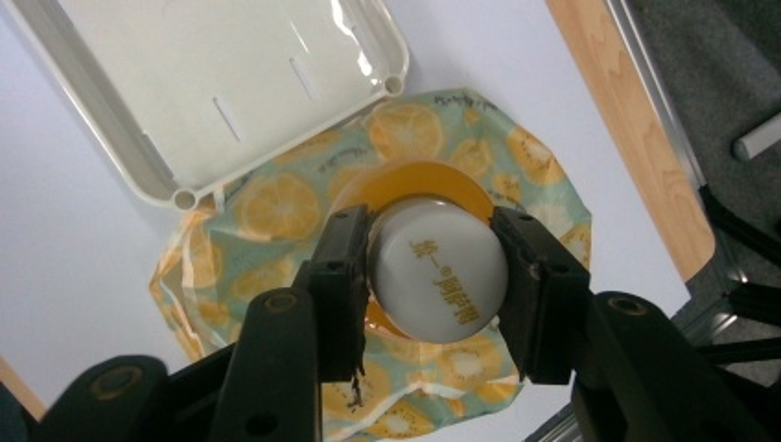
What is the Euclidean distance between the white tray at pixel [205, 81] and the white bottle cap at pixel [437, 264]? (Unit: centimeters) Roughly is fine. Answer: 27 centimetres
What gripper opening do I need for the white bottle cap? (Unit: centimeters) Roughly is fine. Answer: 3 centimetres
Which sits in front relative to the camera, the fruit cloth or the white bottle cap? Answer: the white bottle cap
